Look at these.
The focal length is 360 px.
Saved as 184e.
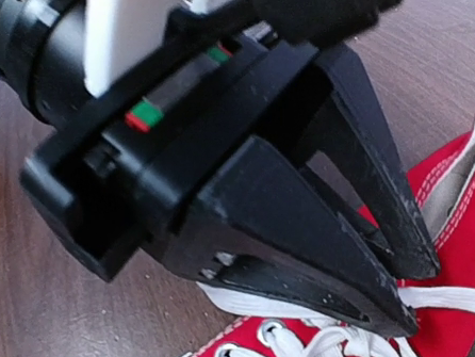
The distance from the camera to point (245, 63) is 78 mm.
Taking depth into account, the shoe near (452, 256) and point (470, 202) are 26 mm apart.
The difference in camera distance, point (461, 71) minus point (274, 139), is 180 mm.
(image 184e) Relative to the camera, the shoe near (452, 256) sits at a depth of 129 mm.
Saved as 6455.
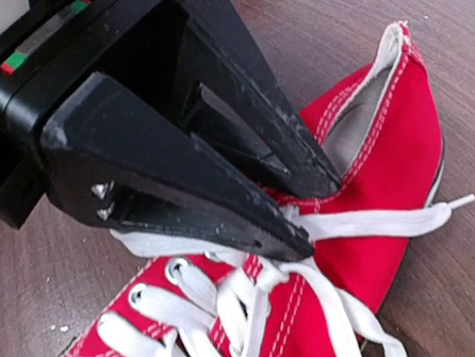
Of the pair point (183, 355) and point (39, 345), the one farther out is point (39, 345).
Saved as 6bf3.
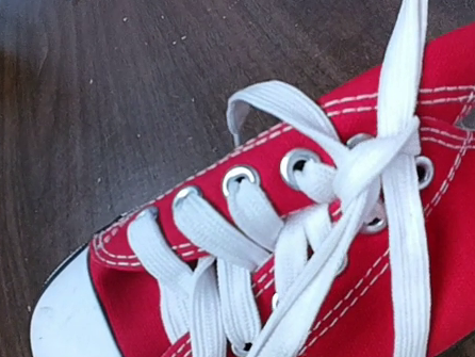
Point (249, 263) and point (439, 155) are 57 mm apart.
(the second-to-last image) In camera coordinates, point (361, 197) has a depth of 140 mm.
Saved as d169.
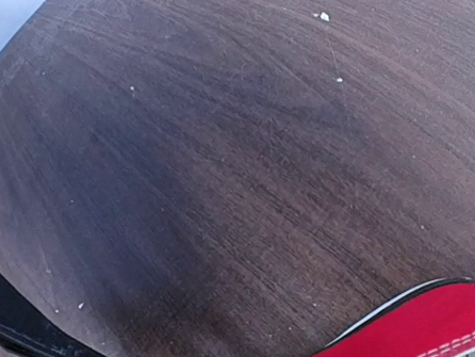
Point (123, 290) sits 188 mm from the camera.
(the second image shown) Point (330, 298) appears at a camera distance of 111 mm.
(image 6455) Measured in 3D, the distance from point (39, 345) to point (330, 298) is 145 mm.
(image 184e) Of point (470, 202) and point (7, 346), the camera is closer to point (470, 202).
